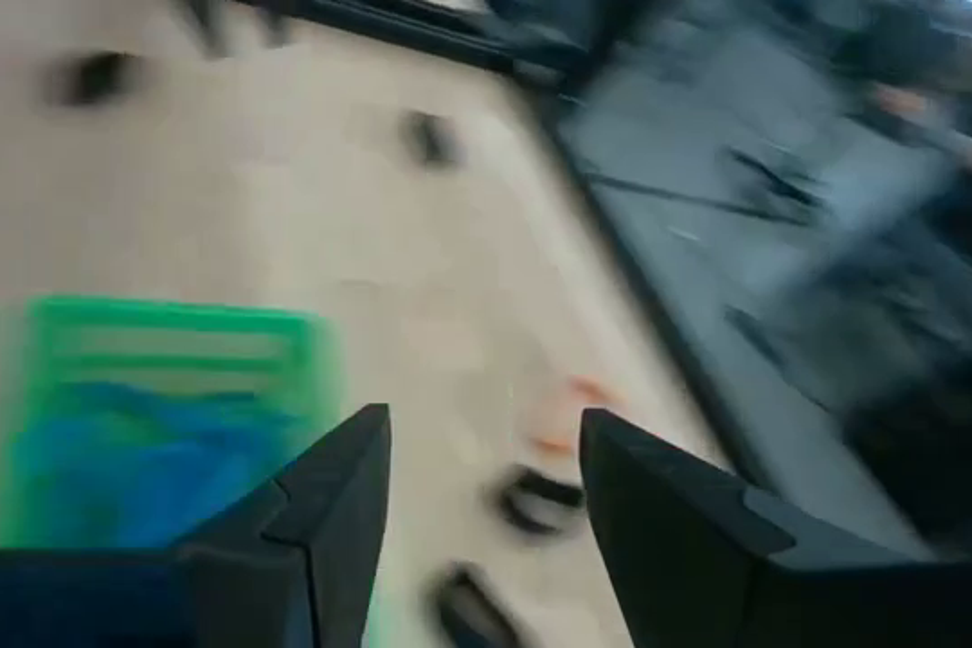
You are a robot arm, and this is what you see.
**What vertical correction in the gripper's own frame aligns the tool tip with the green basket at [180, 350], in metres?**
down 0.041 metres

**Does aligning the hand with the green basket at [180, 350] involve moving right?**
nope

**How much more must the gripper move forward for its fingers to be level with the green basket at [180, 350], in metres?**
0.128 metres

